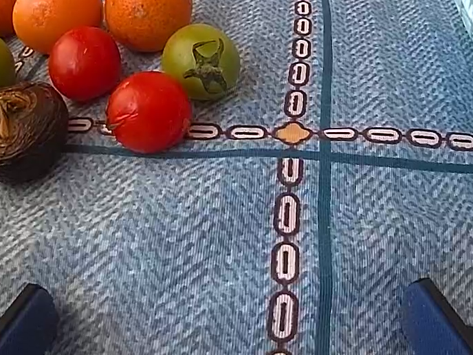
If you use the dark brown wrinkled fruit located at (16, 133) as a reference, is the red tomato located at (149, 105) on the left or the right in the photo?
right
Would the red tomato located at (149, 105) turn out too wide for fingers spreading to 10 mm? True or false?
True
